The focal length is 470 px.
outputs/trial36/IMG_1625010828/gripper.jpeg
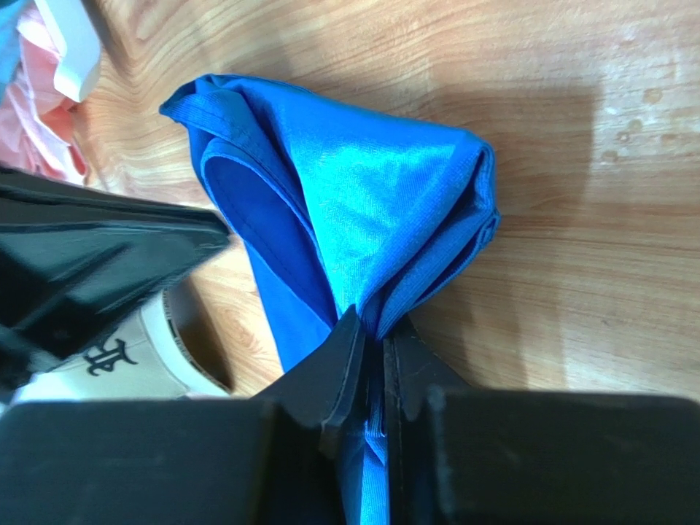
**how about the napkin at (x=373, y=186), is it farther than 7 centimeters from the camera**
yes

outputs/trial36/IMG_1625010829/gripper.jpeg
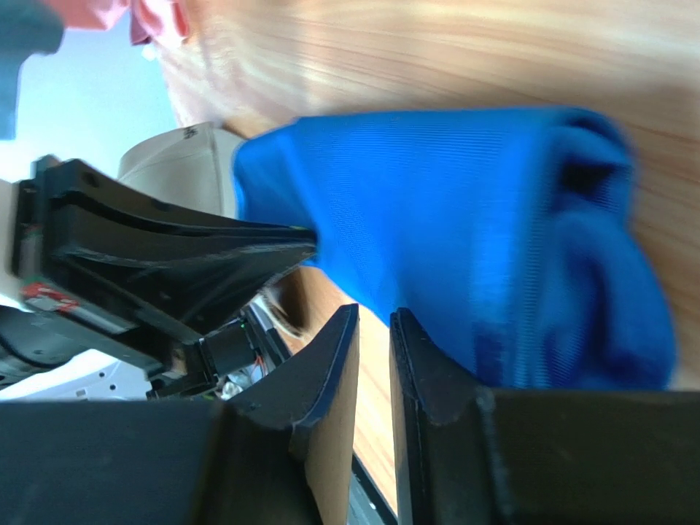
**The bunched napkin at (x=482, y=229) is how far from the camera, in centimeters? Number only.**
10.4

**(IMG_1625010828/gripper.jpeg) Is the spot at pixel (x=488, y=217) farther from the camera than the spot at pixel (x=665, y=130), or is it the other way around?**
spot at pixel (x=488, y=217)

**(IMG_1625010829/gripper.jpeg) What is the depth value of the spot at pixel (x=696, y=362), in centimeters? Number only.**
8.9

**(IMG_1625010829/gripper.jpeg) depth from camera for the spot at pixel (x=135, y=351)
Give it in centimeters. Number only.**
22.8

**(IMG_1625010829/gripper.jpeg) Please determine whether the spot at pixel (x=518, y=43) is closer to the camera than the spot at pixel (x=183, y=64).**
yes

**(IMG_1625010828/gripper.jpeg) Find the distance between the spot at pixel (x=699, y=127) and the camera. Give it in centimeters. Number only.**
8.7

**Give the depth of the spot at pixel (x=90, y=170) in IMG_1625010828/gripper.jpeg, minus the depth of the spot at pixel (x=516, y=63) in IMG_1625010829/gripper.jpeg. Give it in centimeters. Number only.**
38.8

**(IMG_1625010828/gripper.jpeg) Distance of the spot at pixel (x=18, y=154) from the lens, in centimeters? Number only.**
60.7

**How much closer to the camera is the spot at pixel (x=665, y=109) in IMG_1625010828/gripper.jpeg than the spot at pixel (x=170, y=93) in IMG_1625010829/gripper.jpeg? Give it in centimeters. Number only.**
57.8

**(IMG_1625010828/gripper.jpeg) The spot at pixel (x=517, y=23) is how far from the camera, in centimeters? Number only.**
10.5

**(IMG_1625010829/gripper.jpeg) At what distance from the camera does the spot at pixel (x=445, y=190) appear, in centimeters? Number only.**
12.0

